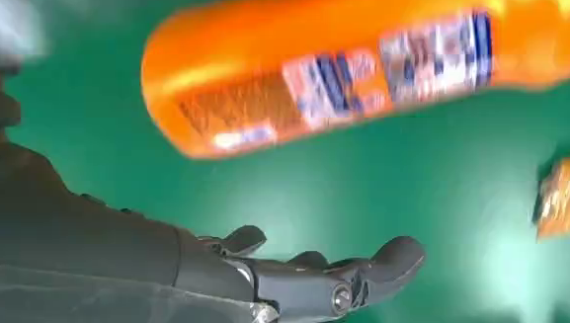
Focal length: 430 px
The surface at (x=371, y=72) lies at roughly 202 millimeters from the camera.
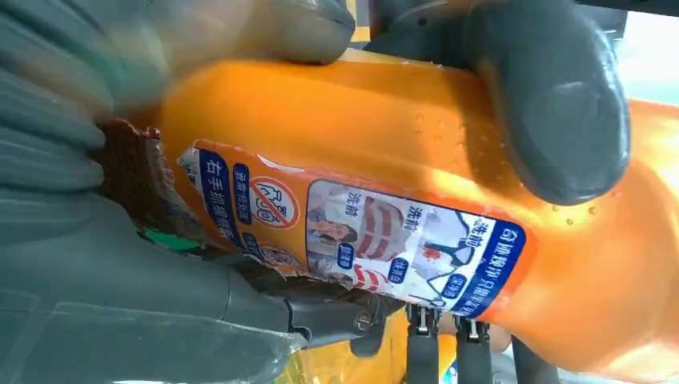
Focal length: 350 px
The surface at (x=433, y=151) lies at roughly 79 millimeters from the camera.
